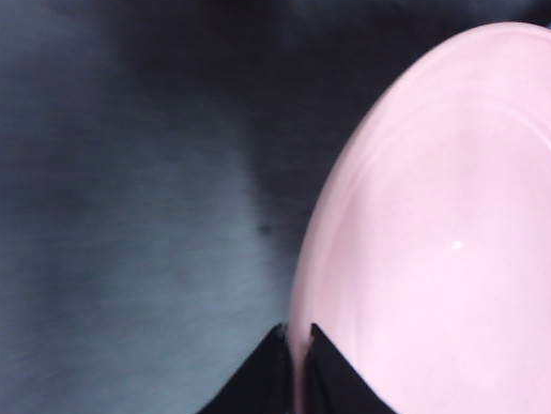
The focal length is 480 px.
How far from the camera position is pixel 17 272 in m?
0.201

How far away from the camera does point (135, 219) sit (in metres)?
0.211

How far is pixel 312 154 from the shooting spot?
22.9cm

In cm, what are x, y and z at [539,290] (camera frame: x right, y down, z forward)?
(10.1, 3.2, 18.2)

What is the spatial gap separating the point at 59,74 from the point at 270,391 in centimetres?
16.7

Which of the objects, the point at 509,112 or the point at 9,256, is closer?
the point at 509,112

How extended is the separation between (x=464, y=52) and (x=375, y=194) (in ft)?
0.182

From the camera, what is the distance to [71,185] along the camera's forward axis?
205mm

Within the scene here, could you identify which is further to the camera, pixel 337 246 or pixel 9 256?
pixel 9 256

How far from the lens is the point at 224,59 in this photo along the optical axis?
218 mm

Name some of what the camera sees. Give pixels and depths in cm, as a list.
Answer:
- pink plate (472, 267): 15.9 cm

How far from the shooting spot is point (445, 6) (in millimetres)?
243

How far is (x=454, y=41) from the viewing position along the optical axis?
15.0cm

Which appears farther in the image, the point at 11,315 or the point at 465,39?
the point at 11,315

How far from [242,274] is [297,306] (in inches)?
4.53

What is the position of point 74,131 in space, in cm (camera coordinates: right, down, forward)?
(-8.2, -3.1, 20.4)

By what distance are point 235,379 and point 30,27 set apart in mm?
173

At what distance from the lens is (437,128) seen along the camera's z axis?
15.0 centimetres
